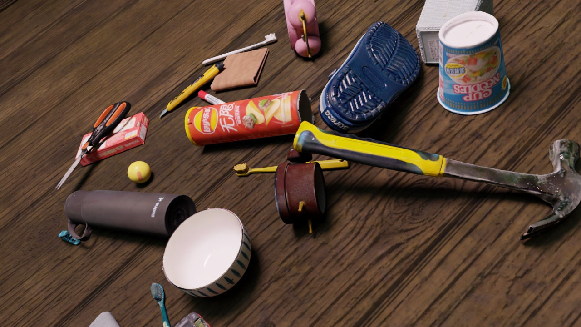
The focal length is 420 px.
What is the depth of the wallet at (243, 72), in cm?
86.3
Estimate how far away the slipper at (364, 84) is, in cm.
63.6
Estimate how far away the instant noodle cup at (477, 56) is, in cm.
56.6
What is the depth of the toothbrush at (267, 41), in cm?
91.3
